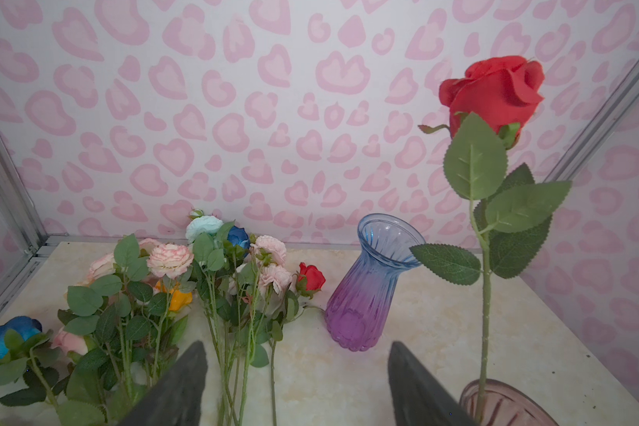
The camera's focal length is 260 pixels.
Lining the jaws up with the red rose at (496, 91) requires a translation of 13.9 cm right and 7.5 cm up.
Compared with the jaws, the blue vase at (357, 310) is off to the right.
The blue vase lies ahead of the gripper tips, along the gripper axis, by 23.8 cm.
Ignoring sideways offset, the red rose at (496, 91) is ahead of the fingertips along the gripper's pointing direction by 12.7 cm.
